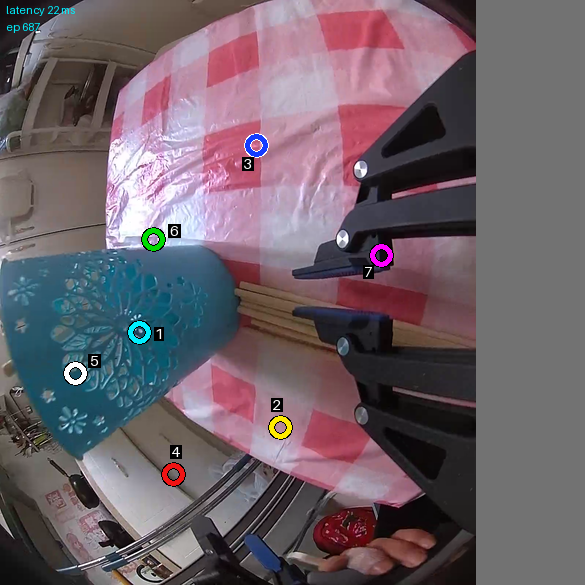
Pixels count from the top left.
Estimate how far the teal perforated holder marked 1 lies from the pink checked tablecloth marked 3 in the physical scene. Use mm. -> 142 millimeters.
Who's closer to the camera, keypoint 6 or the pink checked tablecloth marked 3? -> The pink checked tablecloth marked 3.
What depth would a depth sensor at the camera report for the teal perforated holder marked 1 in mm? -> 105 millimeters.
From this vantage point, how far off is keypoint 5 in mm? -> 72 millimeters.
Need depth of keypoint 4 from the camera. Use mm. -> 799 millimeters.
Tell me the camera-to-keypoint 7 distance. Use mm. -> 65 millimeters.
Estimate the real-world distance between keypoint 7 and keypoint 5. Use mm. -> 128 millimeters.
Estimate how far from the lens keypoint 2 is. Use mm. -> 189 millimeters.
